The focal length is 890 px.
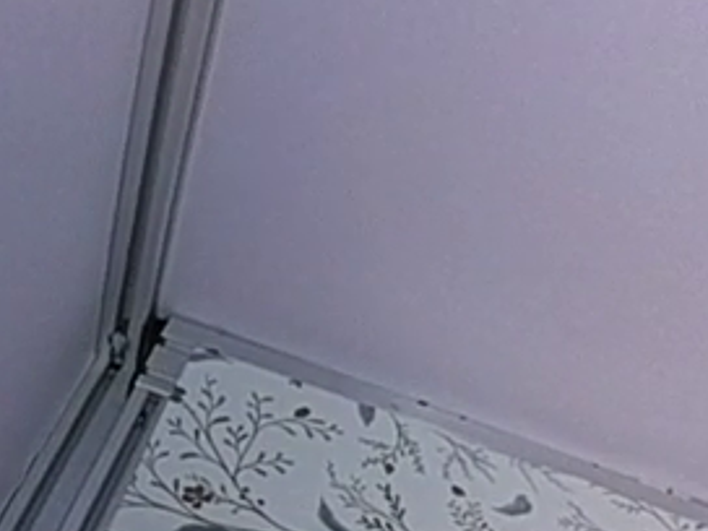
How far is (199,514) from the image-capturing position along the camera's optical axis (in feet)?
1.446

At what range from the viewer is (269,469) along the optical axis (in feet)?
1.571

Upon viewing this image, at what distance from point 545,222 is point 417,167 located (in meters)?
0.078

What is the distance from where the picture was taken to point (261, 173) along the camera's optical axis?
50.6 centimetres

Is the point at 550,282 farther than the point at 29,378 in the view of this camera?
Yes

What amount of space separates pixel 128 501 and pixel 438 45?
0.283m

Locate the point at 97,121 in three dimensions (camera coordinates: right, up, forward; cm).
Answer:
(-12.3, 7.2, 41.5)

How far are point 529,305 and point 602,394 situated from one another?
0.274 ft

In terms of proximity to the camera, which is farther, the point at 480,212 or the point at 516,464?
the point at 516,464

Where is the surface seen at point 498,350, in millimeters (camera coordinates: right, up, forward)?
(90, -51, 548)

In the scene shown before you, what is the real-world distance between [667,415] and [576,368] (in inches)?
2.90

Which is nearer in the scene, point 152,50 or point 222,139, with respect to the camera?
point 152,50

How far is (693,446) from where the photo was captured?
0.562 meters

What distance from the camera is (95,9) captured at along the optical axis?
0.356m

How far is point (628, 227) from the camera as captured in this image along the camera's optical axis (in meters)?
0.486

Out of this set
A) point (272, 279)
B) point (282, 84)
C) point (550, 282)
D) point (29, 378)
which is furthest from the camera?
point (272, 279)

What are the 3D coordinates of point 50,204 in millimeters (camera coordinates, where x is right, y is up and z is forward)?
(-136, 29, 385)

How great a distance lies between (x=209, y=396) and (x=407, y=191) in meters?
0.164

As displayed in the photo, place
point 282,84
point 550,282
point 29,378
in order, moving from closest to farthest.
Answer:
point 29,378
point 282,84
point 550,282

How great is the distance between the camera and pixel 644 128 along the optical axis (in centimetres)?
45.3

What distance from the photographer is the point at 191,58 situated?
454mm

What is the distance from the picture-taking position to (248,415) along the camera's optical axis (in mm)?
506

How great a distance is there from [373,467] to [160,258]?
0.593 feet
